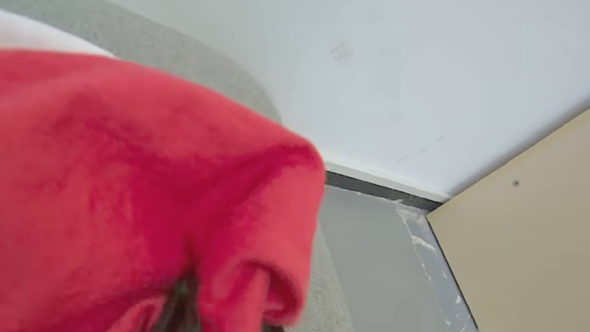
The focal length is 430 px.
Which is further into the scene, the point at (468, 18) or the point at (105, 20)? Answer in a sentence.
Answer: Depth comparison of the point at (468, 18) and the point at (105, 20): the farther is the point at (468, 18).
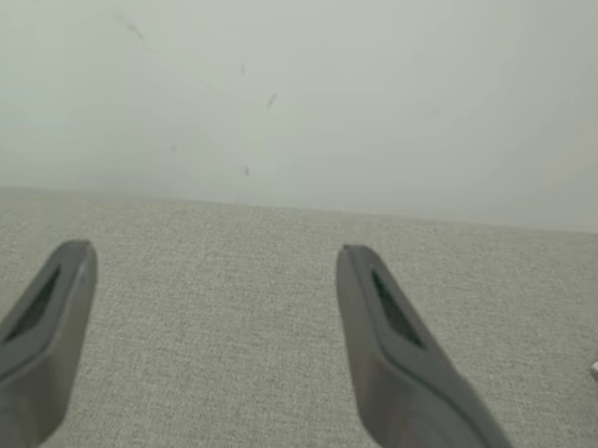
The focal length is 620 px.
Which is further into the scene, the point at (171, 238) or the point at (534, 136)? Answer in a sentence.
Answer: Depth comparison of the point at (171, 238) and the point at (534, 136): the farther is the point at (534, 136).
